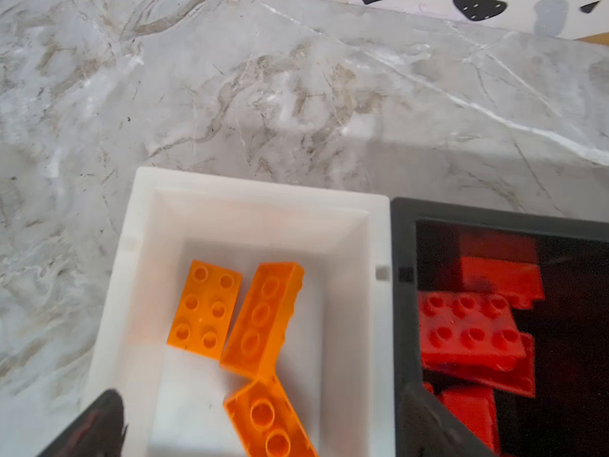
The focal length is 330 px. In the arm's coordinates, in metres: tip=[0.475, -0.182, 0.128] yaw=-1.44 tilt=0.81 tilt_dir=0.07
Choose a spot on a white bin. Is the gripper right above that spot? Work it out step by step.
White bin: pixel (123, 269)
Spot straight below the gripper: (247, 383)
Gap right in the image ≈ -0.054 m
Gap up in the image ≈ 0.046 m
Image right, in the arm's axes = (cos(yaw), sin(yaw)) = (cos(-1.44), sin(-1.44)) = (0.130, -0.991)
Image up, in the arm's axes = (-sin(yaw), cos(yaw)) = (0.991, 0.130)
Move = gap right × image right + gap up × image up = -0.054 × (0.130, -0.991) + 0.046 × (0.991, 0.130) = (0.039, 0.059) m
New position = tip + move = (0.475, -0.182) + (0.039, 0.059) = (0.514, -0.123) m
Distance to move = √(0.039² + 0.059²) = 0.071 m
Lined up (within 0.02 m)? 0.071 ≥ 0.02, so no
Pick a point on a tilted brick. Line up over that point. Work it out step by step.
Tilted brick: pixel (261, 319)
Spot straight below the gripper: (247, 383)
Gap right in the image ≈ 0.008 m
Gap up in the image ≈ 0.030 m
Image right, in the arm's axes = (cos(yaw), sin(yaw)) = (cos(-1.44), sin(-1.44)) = (0.130, -0.991)
Image up, in the arm's axes = (-sin(yaw), cos(yaw)) = (0.991, 0.130)
Move = gap right × image right + gap up × image up = 0.008 × (0.130, -0.991) + 0.030 × (0.991, 0.130) = (0.031, -0.004) m
New position = tip + move = (0.475, -0.182) + (0.031, -0.004) = (0.506, -0.186) m
Distance to move = √(0.031² + (-0.004)²) = 0.031 m
Lined up to begin with (within 0.02 m)? 0.031 ≥ 0.02, so no
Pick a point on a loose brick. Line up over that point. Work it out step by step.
Loose brick: pixel (272, 435)
Spot straight below the gripper: (247, 383)
Gap right in the image ≈ 0.014 m
Gap up in the image ≈ -0.024 m
Image right, in the arm's axes = (cos(yaw), sin(yaw)) = (cos(-1.44), sin(-1.44)) = (0.130, -0.991)
Image up, in the arm's axes = (-sin(yaw), cos(yaw)) = (0.991, 0.130)
Move = gap right × image right + gap up × image up = 0.014 × (0.130, -0.991) + (-0.024) × (0.991, 0.130) = (-0.022, -0.017) m
New position = tip + move = (0.475, -0.182) + (-0.022, -0.017) = (0.453, -0.199) m
Distance to move = √((-0.022)² + (-0.017)²) = 0.028 m
Lined up to begin with (within 0.02 m)? 0.028 ≥ 0.02, so no
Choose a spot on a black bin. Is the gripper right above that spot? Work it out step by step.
Black bin: pixel (400, 219)
Spot straight below the gripper: (247, 383)
Gap right in the image ≈ 0.068 m
Gap up in the image ≈ 0.068 m
Image right, in the arm's axes = (cos(yaw), sin(yaw)) = (cos(-1.44), sin(-1.44)) = (0.130, -0.991)
Image up, in the arm's axes = (-sin(yaw), cos(yaw)) = (0.991, 0.130)
Move = gap right × image right + gap up × image up = 0.068 × (0.130, -0.991) + 0.068 × (0.991, 0.130) = (0.076, -0.059) m
New position = tip + move = (0.475, -0.182) + (0.076, -0.059) = (0.551, -0.241) m
Distance to move = √(0.076² + (-0.059)²) = 0.096 m
Lined up (within 0.02 m)? 0.096 ≥ 0.02, so no
